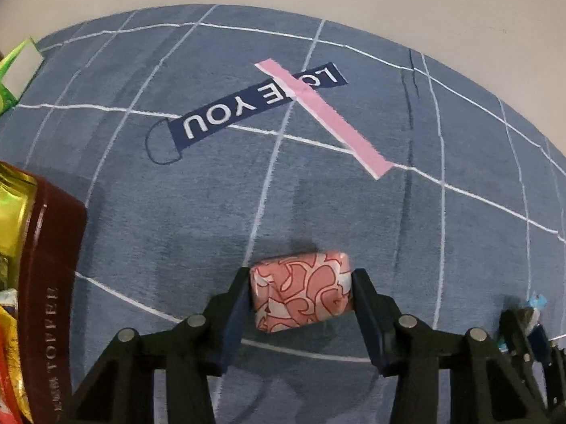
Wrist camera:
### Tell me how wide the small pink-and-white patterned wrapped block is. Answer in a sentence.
The real-world width of the small pink-and-white patterned wrapped block is close to 1.8 in.

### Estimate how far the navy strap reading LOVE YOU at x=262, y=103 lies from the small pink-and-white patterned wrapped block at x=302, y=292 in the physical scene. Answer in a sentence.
The vector from the small pink-and-white patterned wrapped block to the navy strap reading LOVE YOU has a length of 5.1 in.

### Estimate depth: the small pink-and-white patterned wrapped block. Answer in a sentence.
From the lens, the small pink-and-white patterned wrapped block is about 4.1 in away.

